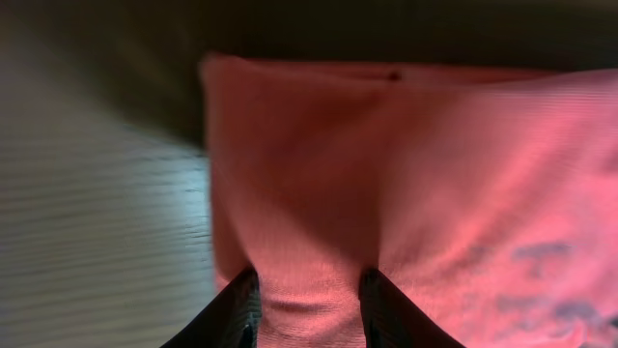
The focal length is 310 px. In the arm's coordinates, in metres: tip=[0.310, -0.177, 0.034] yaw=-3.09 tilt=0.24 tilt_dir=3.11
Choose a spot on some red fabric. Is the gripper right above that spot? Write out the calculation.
Red fabric: pixel (387, 165)
Where the gripper would land: (298, 253)
Offset right in the picture: about 0.032 m
Offset up in the picture: about 0.027 m
Picture right, in the arm's axes = (cos(yaw), sin(yaw)) = (cos(-3.09), sin(-3.09)) = (-0.999, -0.052)
Picture up, in the arm's axes = (-sin(yaw), cos(yaw)) = (0.052, -0.999)
Move = offset right * picture right + offset up * picture up = 0.032 * (-0.999, -0.052) + 0.027 * (0.052, -0.999) = (-0.031, -0.029) m
Target = tip + move = (0.310, -0.177) + (-0.031, -0.029) = (0.279, -0.206) m
Length of the move = sqrt((-0.031)^2 + (-0.029)^2) = 0.042 m
Lined up (within 0.02 m)? 0.042 >= 0.02, so no
